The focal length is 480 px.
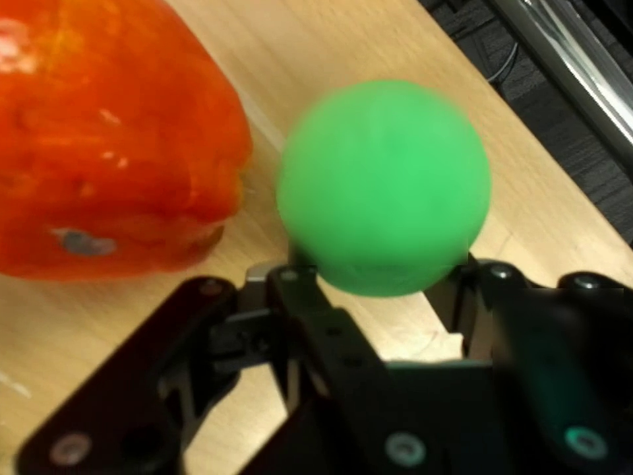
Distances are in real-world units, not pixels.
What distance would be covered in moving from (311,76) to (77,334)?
13.4cm

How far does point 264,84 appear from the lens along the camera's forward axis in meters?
0.182

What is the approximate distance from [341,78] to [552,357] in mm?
134

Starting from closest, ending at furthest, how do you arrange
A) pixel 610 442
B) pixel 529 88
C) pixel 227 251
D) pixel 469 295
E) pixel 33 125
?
pixel 610 442
pixel 33 125
pixel 469 295
pixel 227 251
pixel 529 88

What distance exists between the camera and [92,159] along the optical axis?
10.1cm

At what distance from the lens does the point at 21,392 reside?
18.2 centimetres

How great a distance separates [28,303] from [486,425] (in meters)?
0.166

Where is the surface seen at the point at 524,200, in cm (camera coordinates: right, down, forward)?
(8.7, -1.6, 20.7)

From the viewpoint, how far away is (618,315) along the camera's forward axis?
113 mm

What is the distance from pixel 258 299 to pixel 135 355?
0.139 feet

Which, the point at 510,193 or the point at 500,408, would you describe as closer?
the point at 500,408

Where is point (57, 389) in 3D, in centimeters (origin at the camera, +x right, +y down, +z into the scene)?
(-10.2, 6.0, 18.5)

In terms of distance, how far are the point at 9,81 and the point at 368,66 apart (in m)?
0.132

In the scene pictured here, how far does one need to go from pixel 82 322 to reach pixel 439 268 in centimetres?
13.4

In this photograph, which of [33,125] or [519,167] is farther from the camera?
[519,167]

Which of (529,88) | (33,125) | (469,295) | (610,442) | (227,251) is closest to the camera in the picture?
(610,442)

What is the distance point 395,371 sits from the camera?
93 millimetres

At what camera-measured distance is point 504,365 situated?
0.304ft

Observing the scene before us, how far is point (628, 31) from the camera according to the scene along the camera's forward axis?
409 millimetres

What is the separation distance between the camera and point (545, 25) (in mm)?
299

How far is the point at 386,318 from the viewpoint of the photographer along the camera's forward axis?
0.205 meters

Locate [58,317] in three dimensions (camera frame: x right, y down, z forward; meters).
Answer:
(-0.098, 0.031, 0.180)

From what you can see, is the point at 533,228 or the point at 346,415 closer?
the point at 346,415
